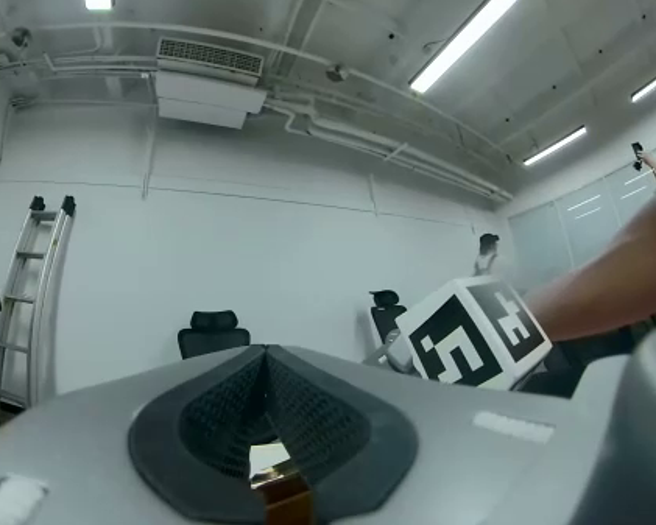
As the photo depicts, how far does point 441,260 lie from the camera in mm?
4505

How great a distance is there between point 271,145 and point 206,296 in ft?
7.706

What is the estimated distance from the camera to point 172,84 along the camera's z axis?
68.42 inches

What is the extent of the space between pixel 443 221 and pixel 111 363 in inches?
229.29

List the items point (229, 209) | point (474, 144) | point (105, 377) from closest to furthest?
point (105, 377) → point (229, 209) → point (474, 144)

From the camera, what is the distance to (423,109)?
3.989 metres

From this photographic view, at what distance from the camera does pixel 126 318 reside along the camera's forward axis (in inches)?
72.12

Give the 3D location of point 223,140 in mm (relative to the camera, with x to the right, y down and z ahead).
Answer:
(-1387, -1693, 2768)

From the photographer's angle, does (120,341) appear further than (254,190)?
No

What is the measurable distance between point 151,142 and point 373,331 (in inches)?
154.45

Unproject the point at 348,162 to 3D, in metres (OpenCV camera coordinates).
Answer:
(0.389, -1.672, 3.842)

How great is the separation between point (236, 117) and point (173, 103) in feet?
2.601

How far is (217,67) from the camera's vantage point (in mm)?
1780

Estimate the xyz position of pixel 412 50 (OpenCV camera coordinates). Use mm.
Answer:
(1415, -2996, 2705)

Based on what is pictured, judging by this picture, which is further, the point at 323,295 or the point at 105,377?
the point at 323,295

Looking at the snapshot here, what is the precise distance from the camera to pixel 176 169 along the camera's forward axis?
7.761ft

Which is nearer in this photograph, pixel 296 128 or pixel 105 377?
pixel 105 377

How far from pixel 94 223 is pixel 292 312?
2547mm

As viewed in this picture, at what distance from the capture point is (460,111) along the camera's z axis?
412.5 cm

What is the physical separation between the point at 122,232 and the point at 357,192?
11.095 feet

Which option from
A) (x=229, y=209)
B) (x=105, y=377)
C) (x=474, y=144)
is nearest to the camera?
(x=105, y=377)

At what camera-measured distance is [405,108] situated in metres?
3.907

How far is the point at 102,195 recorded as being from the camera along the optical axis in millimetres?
1829
